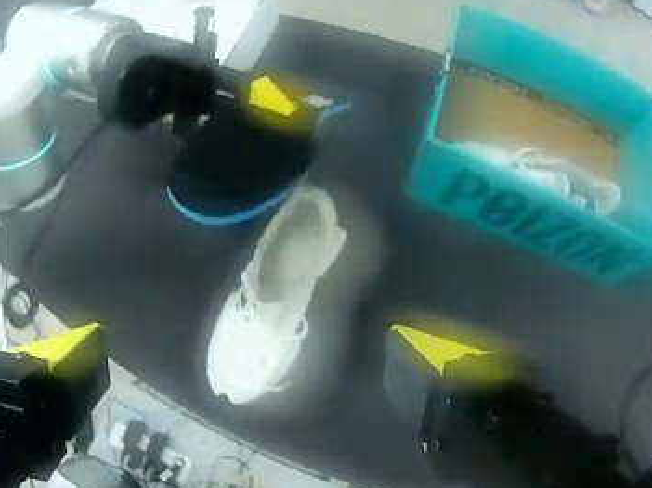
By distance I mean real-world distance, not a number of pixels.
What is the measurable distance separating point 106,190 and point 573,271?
0.78m

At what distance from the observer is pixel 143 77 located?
0.892ft

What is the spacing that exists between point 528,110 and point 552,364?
0.43 metres

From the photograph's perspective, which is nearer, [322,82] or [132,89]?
[132,89]

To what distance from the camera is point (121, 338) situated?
509mm

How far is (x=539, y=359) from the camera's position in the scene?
0.51 metres

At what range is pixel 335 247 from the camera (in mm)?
536

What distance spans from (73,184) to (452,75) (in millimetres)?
706

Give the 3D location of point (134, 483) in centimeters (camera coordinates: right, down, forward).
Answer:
(-54.3, 78.3, 96.1)

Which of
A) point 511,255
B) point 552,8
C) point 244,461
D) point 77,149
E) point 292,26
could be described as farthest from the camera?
point 552,8

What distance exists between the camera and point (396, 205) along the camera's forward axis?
570 millimetres

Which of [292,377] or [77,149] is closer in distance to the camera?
[292,377]

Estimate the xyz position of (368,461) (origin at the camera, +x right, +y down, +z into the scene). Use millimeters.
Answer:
(69, 292, 469)

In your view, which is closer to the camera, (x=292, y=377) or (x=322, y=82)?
(x=292, y=377)

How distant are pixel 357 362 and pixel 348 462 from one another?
0.14 metres

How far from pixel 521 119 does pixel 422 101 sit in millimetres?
186

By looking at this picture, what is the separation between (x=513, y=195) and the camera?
44.5 cm

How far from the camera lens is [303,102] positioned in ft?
1.04

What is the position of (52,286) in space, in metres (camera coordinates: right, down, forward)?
(-0.438, 0.085, 0.528)

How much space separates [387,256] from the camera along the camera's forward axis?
54.8 cm

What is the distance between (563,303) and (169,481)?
3.692 feet

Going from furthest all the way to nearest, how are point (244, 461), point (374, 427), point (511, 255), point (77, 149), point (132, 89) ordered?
1. point (244, 461)
2. point (77, 149)
3. point (511, 255)
4. point (374, 427)
5. point (132, 89)

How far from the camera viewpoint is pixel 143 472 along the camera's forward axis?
972mm
